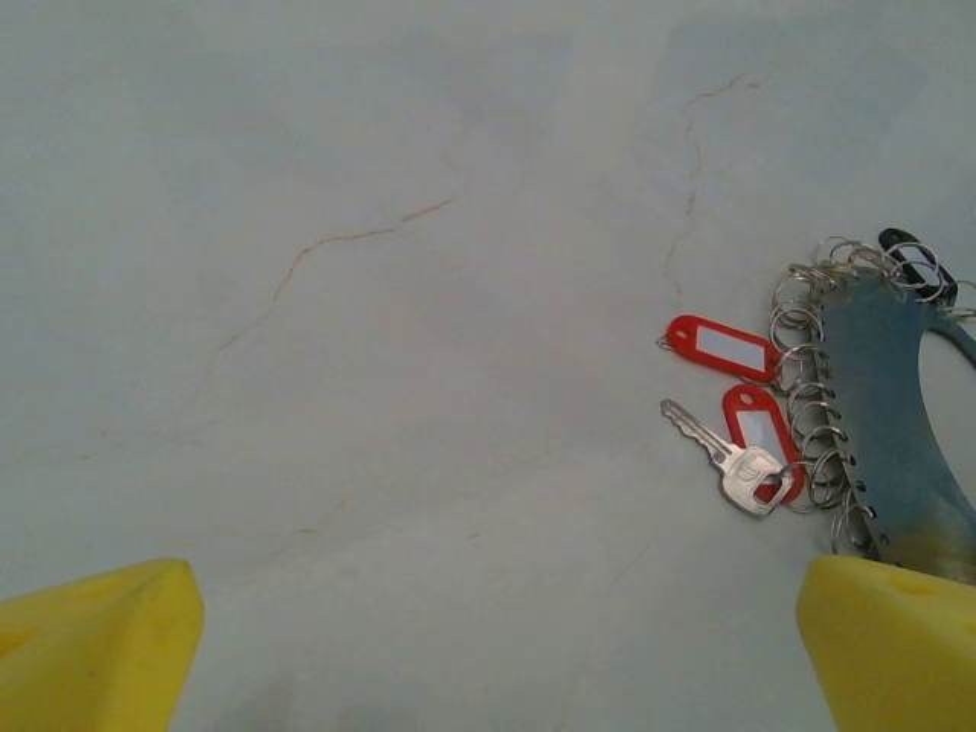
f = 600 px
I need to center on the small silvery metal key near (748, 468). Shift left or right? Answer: Right.
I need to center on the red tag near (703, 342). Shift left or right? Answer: Right.
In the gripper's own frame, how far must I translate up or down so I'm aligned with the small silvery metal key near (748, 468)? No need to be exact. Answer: Down 0.06 m.
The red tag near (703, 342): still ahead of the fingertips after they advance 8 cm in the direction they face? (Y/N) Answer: Y.
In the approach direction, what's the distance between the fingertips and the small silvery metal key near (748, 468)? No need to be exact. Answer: About 0.11 m.
